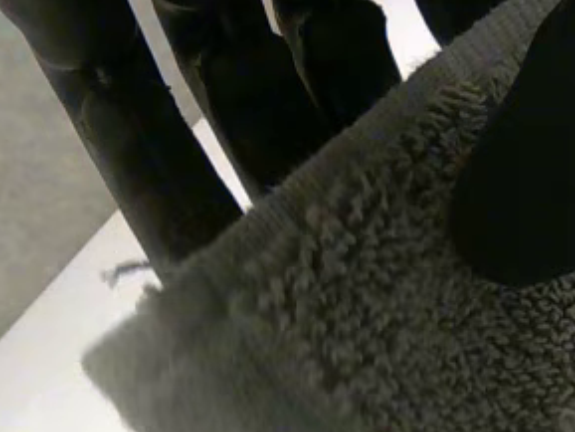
How far from the camera would you say point x=56, y=393 is? Use a full sentence.
Answer:
From the lens, point x=56, y=393 is about 577 mm away.
Depth of point x=28, y=353 from the viewer? Use a full sentence.
Answer:
Relative to the camera, point x=28, y=353 sits at a depth of 637 mm.
Estimate the camera's range to point x=24, y=136. Use a full sentence.
Answer:
Point x=24, y=136 is at a depth of 668 mm.
distance camera point x=12, y=28
Use a full sentence.
Answer:
Along the camera's viewing axis, point x=12, y=28 is 648 mm out.
please estimate depth for point x=90, y=200
Use a full sentence.
Answer:
Relative to the camera, point x=90, y=200 sits at a depth of 696 mm.
distance from camera to point x=26, y=221? Use a full sentence.
Answer:
The photo places point x=26, y=221 at a depth of 683 mm.
